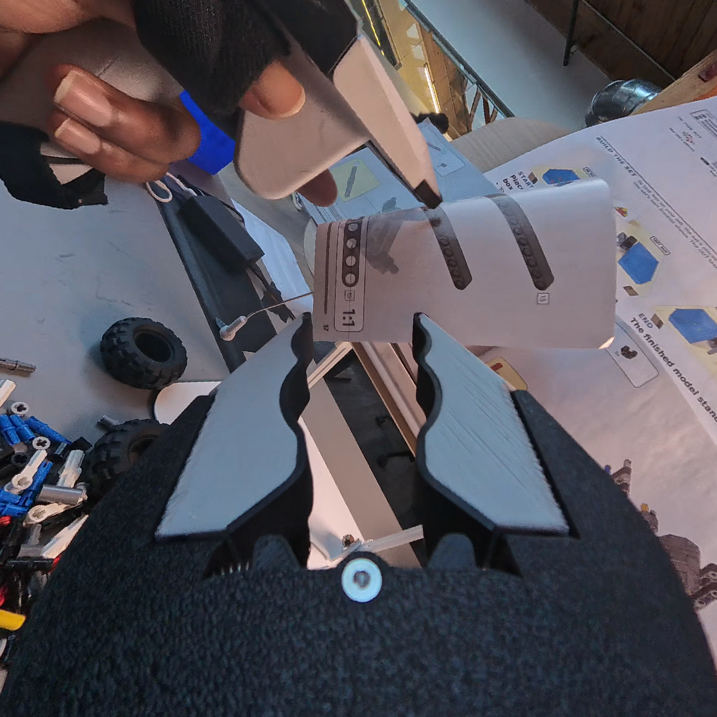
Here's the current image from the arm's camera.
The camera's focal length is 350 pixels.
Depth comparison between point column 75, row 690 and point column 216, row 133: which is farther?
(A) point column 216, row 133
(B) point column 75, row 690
(A)
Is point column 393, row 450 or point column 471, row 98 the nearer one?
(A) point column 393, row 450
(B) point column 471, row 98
(A)
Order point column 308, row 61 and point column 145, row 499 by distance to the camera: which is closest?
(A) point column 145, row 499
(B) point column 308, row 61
(A)
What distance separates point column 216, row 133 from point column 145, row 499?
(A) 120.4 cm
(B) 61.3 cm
(B)
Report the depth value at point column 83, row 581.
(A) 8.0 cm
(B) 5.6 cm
(B)
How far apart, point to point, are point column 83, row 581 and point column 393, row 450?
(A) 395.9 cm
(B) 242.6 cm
(B)
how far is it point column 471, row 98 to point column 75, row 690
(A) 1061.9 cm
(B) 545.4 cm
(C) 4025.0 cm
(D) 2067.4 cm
(B)
